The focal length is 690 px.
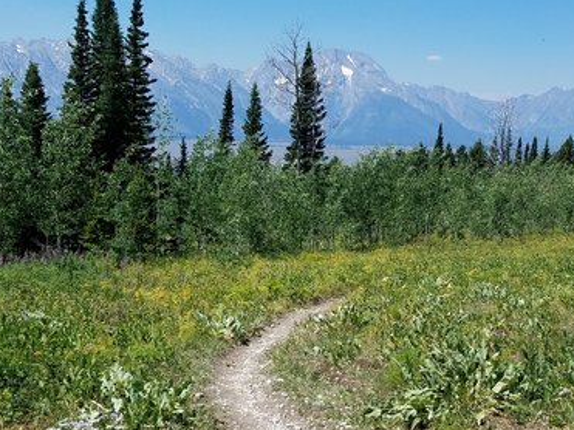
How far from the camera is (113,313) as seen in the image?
66.7 feet

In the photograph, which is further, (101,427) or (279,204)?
(279,204)

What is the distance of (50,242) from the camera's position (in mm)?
53908

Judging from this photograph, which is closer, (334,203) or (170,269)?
(170,269)

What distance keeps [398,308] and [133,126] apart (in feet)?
160

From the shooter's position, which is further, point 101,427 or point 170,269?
point 170,269

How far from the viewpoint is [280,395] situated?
13.5m

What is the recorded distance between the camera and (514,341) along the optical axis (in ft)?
45.6

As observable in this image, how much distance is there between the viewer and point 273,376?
14.7 meters

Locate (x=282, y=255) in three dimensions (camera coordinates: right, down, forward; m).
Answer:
(-0.18, 2.37, 39.07)

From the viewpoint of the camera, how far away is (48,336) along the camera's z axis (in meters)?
16.5

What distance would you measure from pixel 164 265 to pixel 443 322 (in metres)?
21.5

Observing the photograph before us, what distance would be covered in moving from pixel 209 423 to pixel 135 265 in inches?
988

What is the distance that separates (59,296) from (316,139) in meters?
57.4

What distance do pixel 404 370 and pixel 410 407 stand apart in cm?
155

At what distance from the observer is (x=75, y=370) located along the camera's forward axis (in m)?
13.8

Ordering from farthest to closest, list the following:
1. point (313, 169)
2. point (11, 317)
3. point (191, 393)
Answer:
point (313, 169) > point (11, 317) > point (191, 393)

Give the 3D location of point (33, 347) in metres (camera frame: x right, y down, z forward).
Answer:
(-5.41, 2.90, 15.39)

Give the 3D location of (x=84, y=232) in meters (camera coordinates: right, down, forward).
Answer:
(-13.85, 1.41, 49.94)

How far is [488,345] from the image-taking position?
43.2 feet

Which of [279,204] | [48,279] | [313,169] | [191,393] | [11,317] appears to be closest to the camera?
[191,393]

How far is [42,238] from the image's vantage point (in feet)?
184

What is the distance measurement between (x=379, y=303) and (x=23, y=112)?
36605 mm
